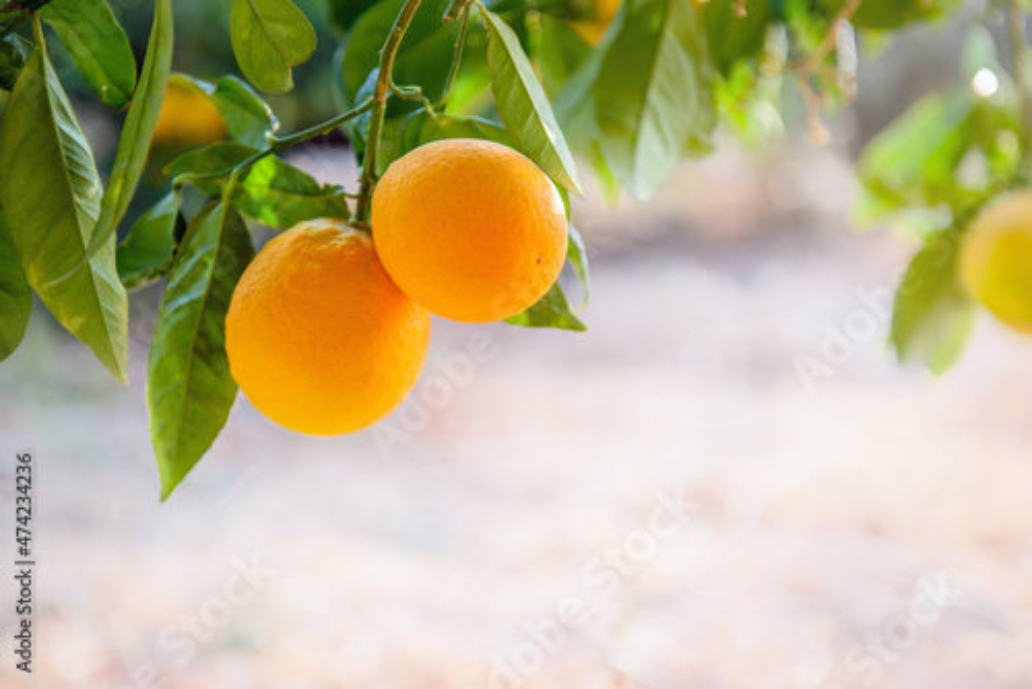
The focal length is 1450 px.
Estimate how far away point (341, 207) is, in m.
0.544
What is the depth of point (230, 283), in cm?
52.7
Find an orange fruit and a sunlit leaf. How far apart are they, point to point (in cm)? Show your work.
Orange fruit: at (323, 331), depth ≈ 50.2 cm
Sunlit leaf: at (195, 345), depth ≈ 52.1 cm
Offset in the image plane ≈ 4.9 cm
Depth offset = 52.1 - 50.2 = 1.9 cm
Distance = √(offset in the image plane² + depth offset²) = √(4.9² + 1.9²) = 5.3 cm
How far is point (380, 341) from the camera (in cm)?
50.8
